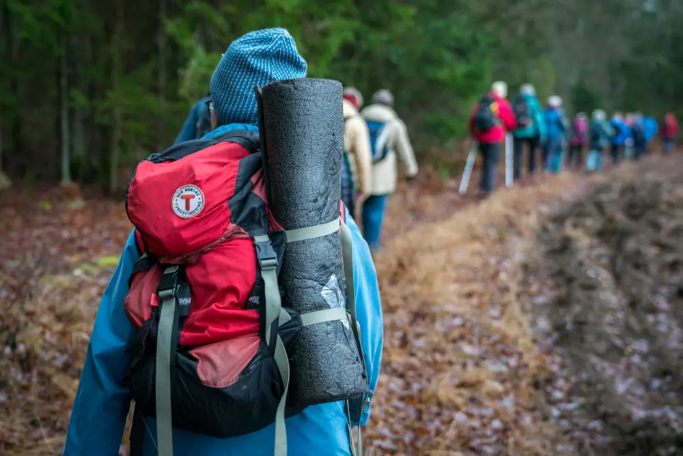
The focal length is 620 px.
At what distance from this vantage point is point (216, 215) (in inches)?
67.6

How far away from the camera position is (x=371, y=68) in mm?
14664

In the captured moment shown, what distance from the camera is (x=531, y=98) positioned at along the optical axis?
1414 cm

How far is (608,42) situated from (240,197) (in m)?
42.1

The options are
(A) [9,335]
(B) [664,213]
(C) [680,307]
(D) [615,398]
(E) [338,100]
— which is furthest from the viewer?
(B) [664,213]

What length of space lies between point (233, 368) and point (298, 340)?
204 mm

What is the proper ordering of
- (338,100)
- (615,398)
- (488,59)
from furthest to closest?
(488,59) → (615,398) → (338,100)

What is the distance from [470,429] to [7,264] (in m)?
5.05

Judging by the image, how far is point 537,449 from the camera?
5023mm

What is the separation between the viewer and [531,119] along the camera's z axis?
1401cm

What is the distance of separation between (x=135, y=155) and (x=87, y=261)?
457 cm

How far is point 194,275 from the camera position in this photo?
5.74 feet

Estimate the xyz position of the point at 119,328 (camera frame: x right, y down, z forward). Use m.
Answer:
(-0.68, 0.31, 1.90)

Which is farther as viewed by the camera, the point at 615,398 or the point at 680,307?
the point at 680,307

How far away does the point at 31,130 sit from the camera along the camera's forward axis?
1479cm

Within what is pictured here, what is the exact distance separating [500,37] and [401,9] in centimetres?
536

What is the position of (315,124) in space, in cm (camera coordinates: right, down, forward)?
(-8, -30, 181)

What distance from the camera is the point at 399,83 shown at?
1528 cm

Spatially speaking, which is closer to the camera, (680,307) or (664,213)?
(680,307)

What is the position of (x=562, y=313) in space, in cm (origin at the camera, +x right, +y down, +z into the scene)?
(276, 107, 772)

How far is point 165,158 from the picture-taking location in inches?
70.3

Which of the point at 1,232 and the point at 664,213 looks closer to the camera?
the point at 1,232

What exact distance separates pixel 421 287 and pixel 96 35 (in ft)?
28.1
